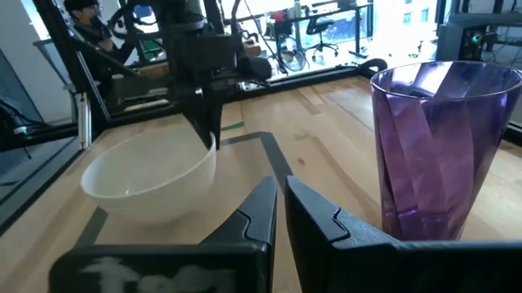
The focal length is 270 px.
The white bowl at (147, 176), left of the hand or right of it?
Left.
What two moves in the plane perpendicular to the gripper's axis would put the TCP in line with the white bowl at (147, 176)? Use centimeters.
16.3 centimeters left, 10.9 centimeters down.
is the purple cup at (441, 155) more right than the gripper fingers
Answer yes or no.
Yes.
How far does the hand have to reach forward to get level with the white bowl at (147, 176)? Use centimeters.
~22.4 centimeters.
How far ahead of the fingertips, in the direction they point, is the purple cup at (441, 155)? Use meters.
~0.063 meters.
